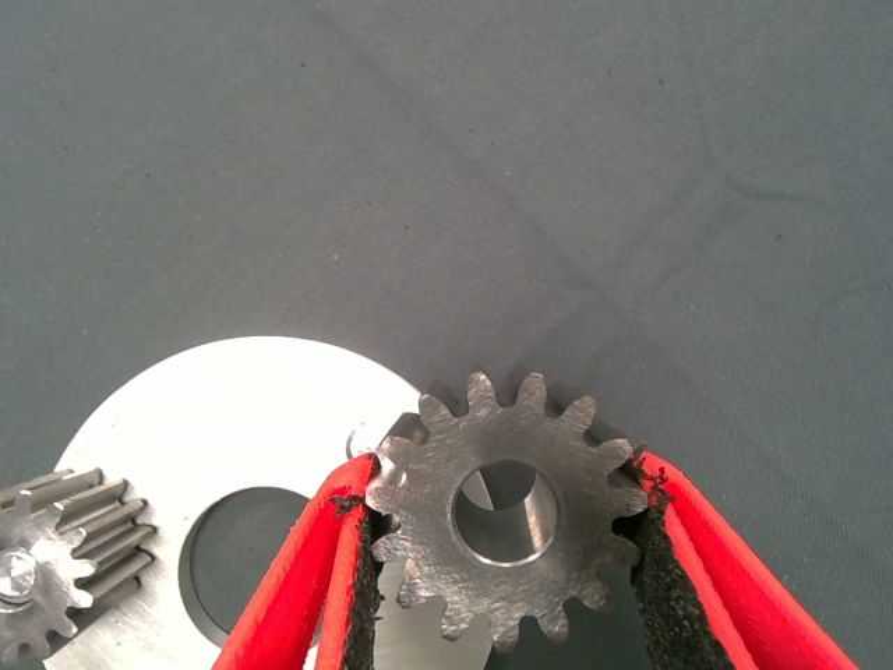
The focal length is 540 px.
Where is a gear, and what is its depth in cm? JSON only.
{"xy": [504, 552], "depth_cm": 7.9}
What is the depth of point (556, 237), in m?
0.172
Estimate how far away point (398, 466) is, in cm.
7.7
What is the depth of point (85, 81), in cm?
17.3
